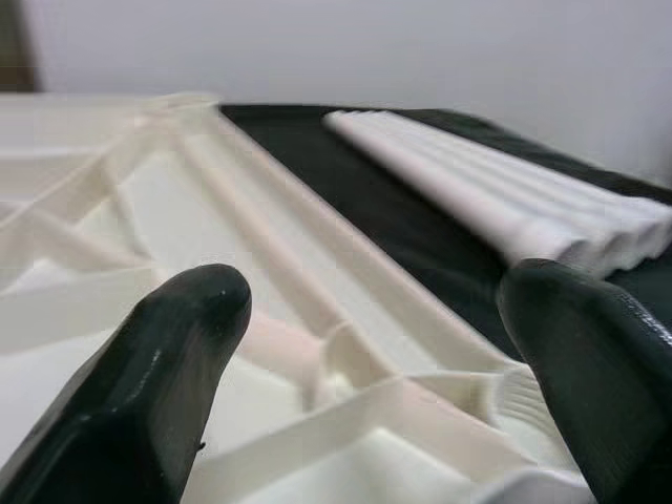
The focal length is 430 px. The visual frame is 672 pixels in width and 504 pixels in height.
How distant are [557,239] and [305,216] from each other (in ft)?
0.546

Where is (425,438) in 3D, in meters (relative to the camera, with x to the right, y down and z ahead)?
(0.030, 0.066, 0.150)

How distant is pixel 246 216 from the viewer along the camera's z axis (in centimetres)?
29.5

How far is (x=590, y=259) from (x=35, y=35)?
0.563m

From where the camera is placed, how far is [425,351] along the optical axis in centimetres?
19.9

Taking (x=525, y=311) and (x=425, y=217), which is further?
(x=425, y=217)

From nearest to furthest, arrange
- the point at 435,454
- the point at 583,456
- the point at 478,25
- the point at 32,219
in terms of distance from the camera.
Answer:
the point at 583,456 < the point at 435,454 < the point at 32,219 < the point at 478,25

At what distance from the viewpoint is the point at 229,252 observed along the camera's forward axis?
0.263m

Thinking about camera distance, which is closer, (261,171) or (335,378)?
(335,378)

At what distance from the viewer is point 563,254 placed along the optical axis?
27.1 cm

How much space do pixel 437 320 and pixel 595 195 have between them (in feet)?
0.770

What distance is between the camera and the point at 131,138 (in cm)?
39.0

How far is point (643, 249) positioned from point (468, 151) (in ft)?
0.673

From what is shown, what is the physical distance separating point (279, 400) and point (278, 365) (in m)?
0.018

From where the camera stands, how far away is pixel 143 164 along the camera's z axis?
0.367 metres

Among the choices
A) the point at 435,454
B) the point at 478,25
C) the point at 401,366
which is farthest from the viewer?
the point at 478,25

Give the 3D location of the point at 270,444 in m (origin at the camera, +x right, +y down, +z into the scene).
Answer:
(-0.023, 0.064, 0.140)

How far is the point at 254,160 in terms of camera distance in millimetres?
373

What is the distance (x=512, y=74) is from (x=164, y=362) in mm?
946

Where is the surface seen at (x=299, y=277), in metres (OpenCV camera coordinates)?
(-0.023, 0.015, 0.240)

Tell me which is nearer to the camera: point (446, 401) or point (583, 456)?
point (583, 456)

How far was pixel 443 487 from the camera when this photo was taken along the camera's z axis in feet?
0.455

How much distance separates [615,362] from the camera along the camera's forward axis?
6.5 cm
